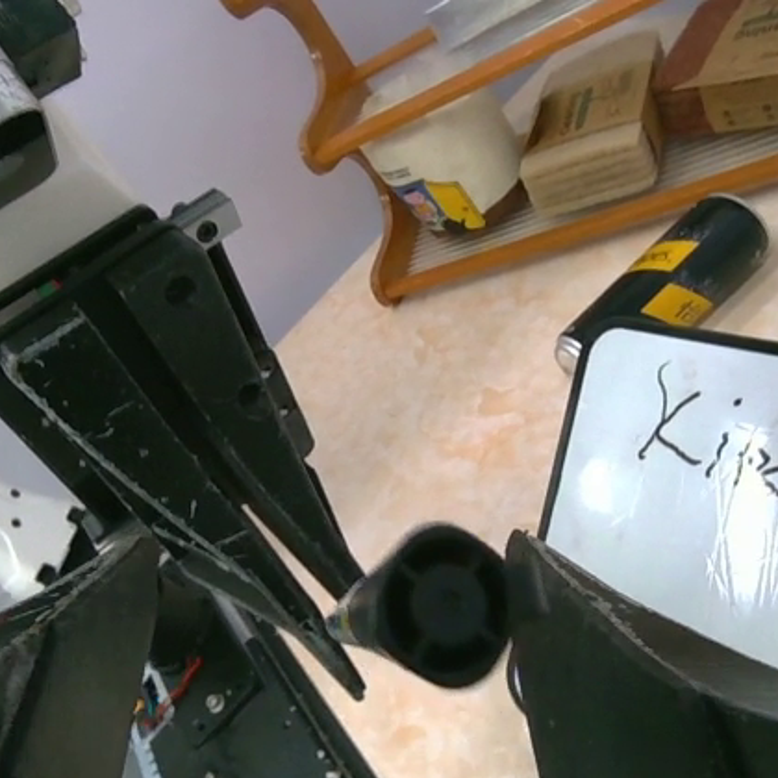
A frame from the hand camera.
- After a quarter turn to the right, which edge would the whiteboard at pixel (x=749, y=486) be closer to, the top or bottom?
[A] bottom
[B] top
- [A] bottom
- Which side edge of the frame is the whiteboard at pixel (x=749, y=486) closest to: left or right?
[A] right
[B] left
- [A] right
